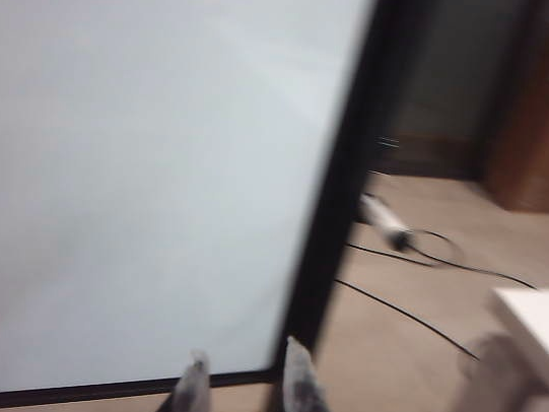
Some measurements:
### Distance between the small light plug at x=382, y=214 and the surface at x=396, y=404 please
I'd say 1107 mm.

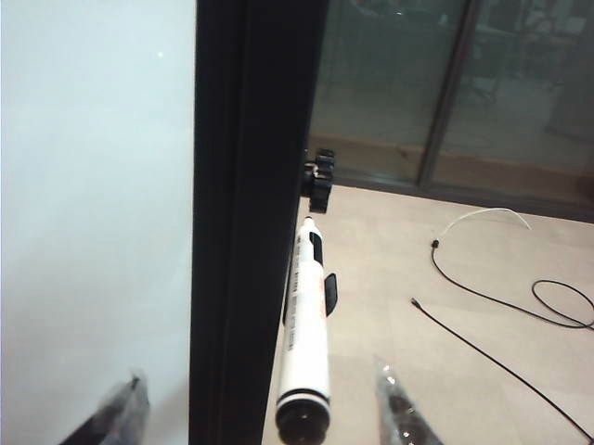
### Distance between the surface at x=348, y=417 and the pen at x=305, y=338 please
I'd say 1057 mm.

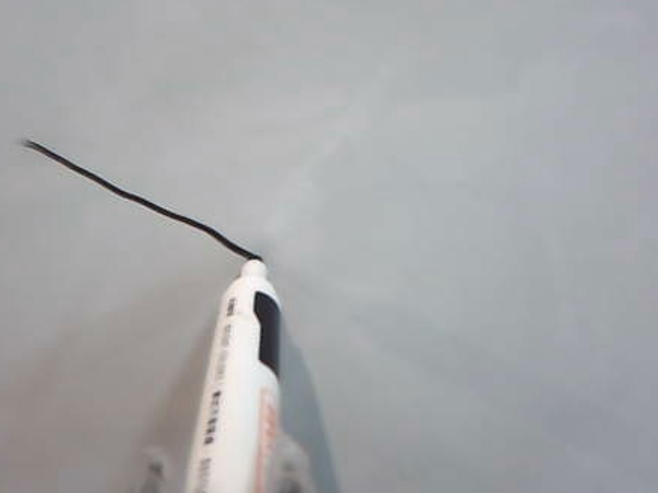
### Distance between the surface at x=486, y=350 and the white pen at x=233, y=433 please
I'd say 101 mm.

